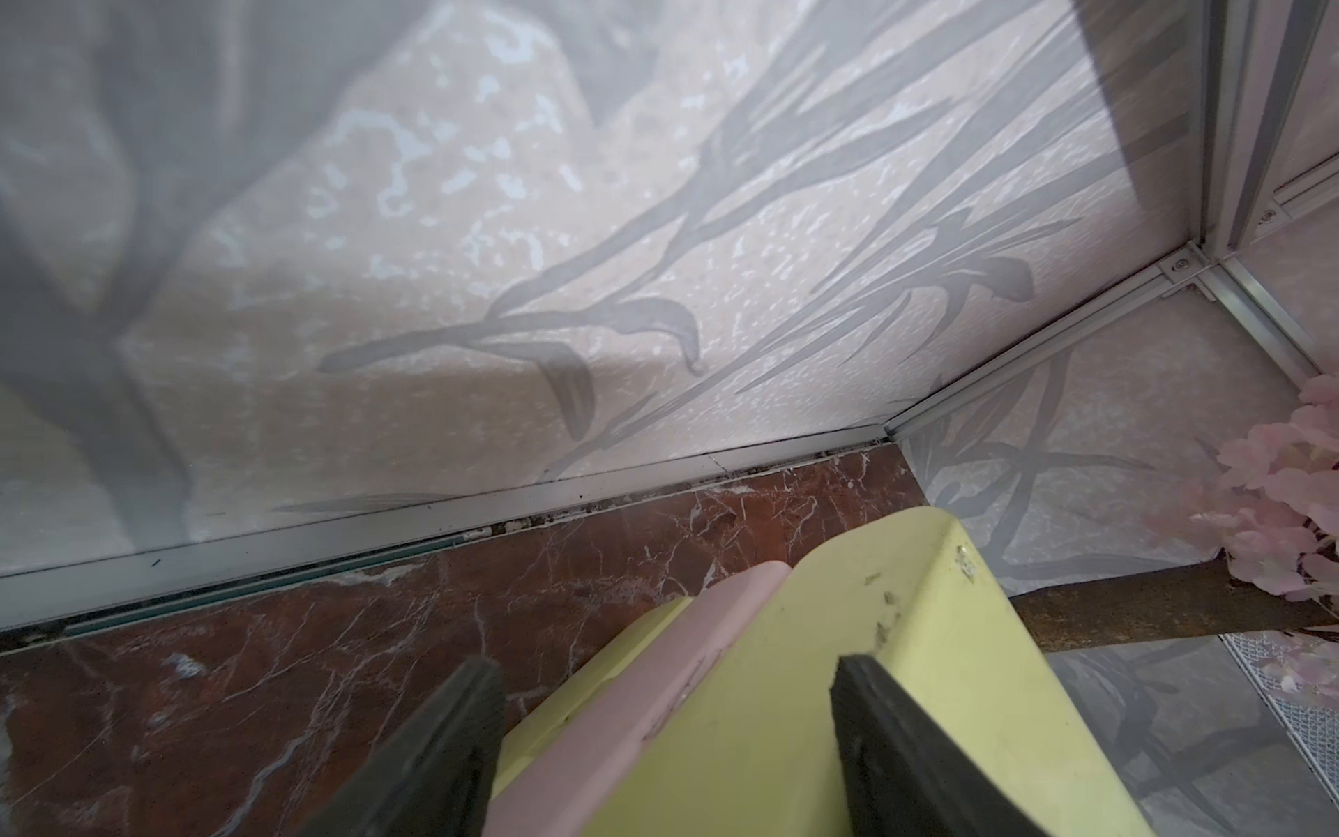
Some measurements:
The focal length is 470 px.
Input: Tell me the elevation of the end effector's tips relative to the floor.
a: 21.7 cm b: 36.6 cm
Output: a
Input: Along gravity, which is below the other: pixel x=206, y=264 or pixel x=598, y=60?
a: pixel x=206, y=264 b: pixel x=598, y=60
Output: a
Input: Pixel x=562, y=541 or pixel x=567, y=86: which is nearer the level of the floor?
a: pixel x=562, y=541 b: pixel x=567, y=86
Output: a
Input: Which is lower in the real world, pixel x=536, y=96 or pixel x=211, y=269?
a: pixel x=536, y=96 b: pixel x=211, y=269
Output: b
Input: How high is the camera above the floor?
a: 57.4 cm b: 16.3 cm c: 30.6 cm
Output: c
